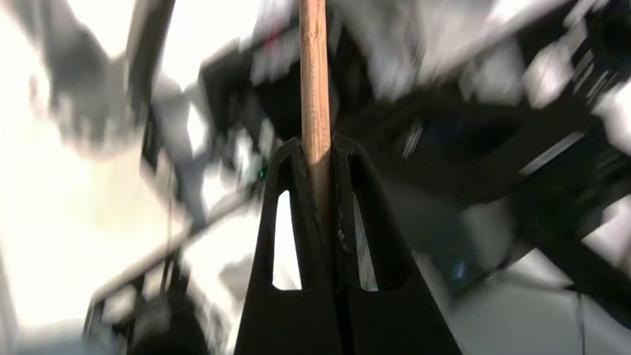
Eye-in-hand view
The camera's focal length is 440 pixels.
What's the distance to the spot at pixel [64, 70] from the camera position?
Depth: 82.4 cm.
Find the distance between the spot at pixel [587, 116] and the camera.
It's about 31.5 cm away.
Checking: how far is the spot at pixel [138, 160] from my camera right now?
That's 97.2 cm.
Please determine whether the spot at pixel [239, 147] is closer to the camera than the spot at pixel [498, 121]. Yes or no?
No.
